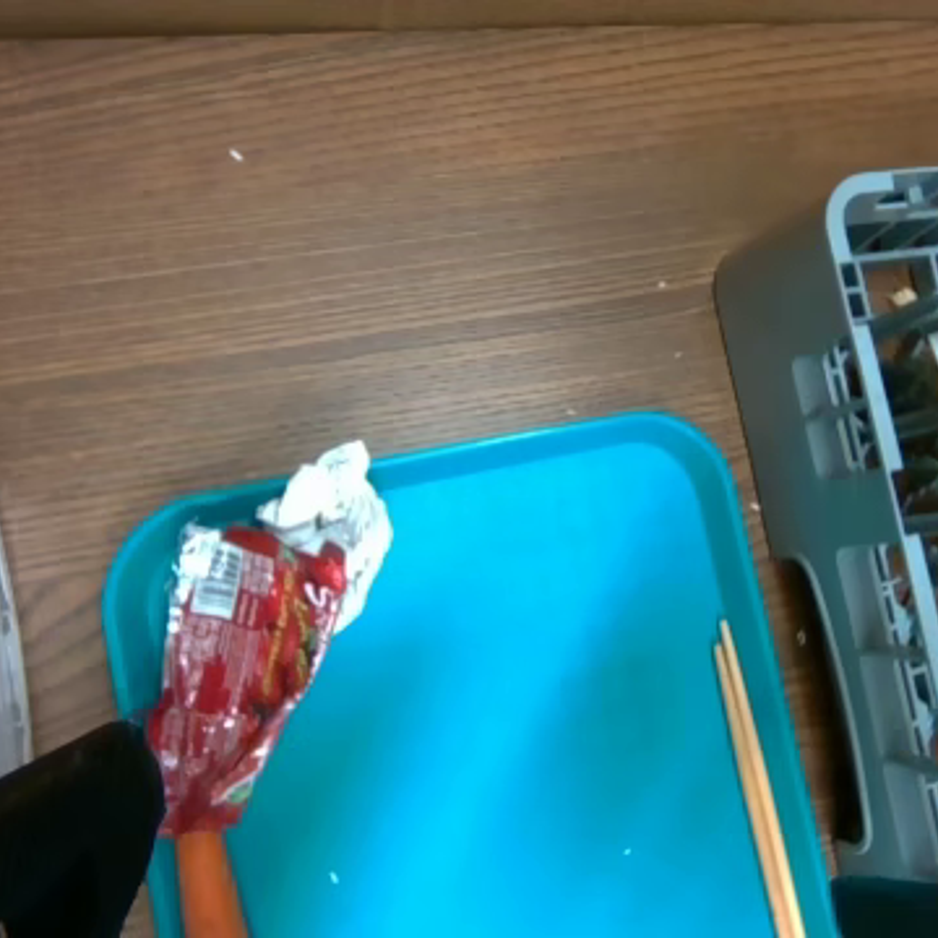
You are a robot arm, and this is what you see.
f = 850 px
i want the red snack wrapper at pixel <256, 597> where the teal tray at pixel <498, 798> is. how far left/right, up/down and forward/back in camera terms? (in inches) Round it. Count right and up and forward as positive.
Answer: [4, -4, 2]
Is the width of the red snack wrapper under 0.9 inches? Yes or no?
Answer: no
